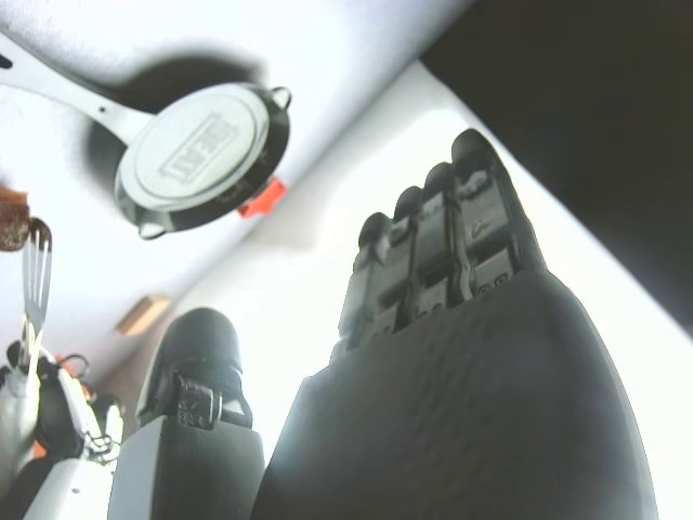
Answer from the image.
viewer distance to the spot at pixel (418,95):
48.1 centimetres
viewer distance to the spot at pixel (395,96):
48.4 centimetres
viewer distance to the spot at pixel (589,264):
44.8 centimetres
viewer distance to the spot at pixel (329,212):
49.9 centimetres
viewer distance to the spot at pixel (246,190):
36.8 centimetres
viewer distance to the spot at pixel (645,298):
43.8 centimetres
